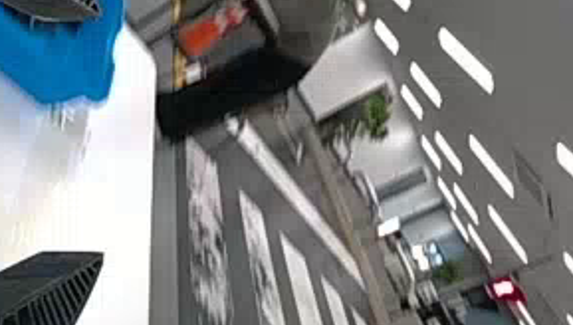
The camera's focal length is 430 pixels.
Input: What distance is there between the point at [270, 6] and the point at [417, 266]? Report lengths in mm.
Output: Roughly 6266 mm in a straight line.
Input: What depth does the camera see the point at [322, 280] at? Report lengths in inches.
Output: Roughly 180.7 in.
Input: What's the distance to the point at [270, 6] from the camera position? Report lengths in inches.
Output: It's 84.6 in away.
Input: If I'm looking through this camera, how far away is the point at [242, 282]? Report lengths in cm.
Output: It's about 273.9 cm away.
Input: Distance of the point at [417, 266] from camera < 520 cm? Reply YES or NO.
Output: NO.
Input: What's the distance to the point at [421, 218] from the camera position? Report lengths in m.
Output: About 7.607 m from the camera.
